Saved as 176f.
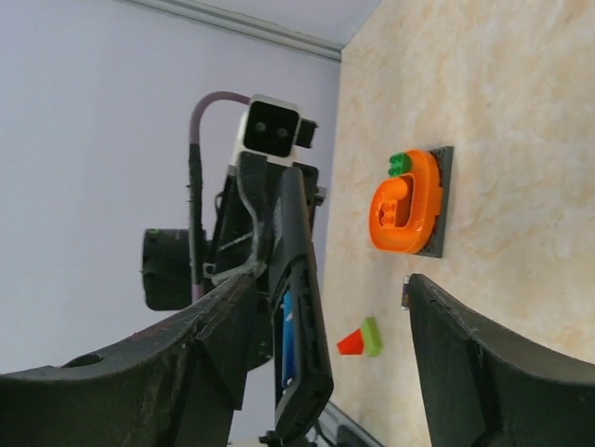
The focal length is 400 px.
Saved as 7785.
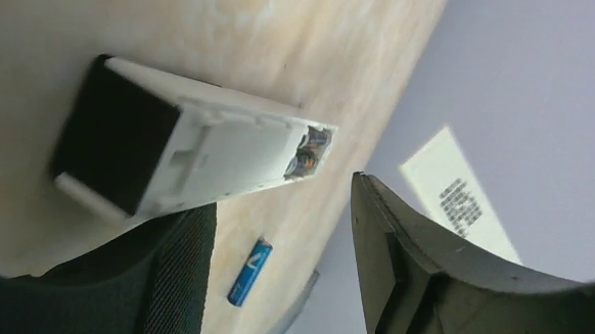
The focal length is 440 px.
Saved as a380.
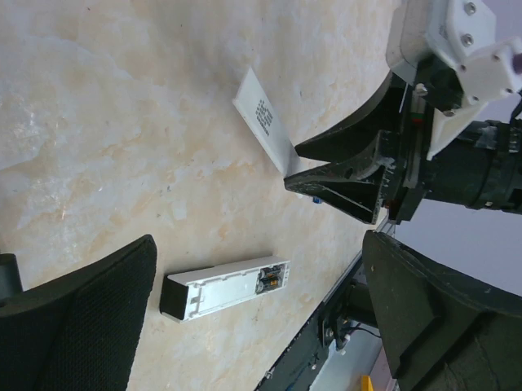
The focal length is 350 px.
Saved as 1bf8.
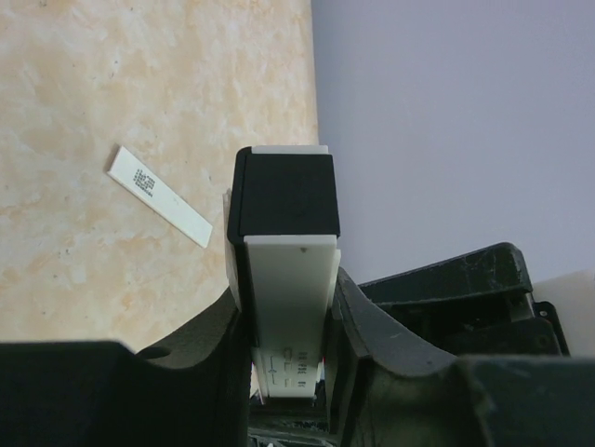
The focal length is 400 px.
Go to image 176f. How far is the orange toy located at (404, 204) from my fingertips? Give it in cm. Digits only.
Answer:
37.0
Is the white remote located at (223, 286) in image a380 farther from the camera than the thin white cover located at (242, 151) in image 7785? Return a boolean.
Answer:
True
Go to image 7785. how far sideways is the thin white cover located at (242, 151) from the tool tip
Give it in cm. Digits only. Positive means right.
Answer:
-1.3
